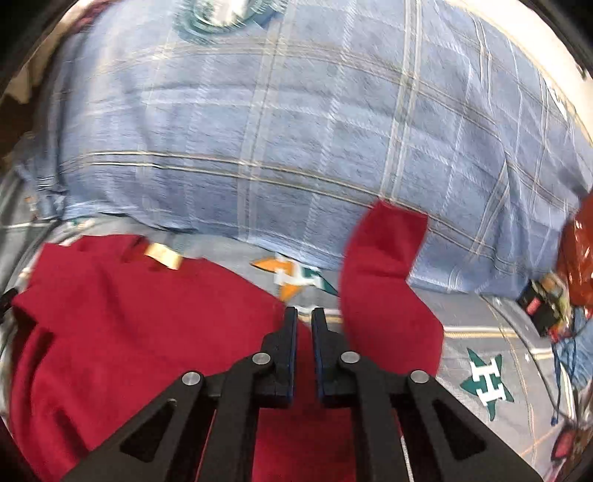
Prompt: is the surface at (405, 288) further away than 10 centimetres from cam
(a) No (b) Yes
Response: b

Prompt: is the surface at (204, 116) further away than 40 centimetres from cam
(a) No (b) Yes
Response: a

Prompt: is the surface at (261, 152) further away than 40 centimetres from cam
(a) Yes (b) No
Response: b

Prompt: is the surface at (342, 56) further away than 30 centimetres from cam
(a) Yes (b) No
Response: b

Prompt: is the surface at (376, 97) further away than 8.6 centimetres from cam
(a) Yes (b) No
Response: a

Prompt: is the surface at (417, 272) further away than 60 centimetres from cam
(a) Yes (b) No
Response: b

